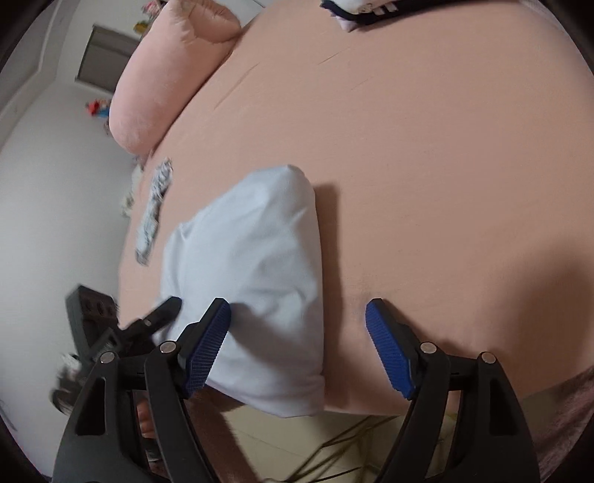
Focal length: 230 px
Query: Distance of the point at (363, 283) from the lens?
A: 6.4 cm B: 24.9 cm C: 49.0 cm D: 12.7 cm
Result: D
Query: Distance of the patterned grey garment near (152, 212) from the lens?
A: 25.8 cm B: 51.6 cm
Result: B
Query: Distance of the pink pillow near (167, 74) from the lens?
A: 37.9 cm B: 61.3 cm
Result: B
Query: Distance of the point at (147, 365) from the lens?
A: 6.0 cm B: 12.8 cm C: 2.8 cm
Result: A
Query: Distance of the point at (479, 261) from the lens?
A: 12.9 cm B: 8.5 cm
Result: B
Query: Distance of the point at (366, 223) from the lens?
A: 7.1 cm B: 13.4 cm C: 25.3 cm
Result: B
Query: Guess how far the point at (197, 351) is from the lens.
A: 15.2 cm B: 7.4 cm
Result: B
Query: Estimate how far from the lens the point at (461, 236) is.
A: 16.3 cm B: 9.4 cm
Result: B
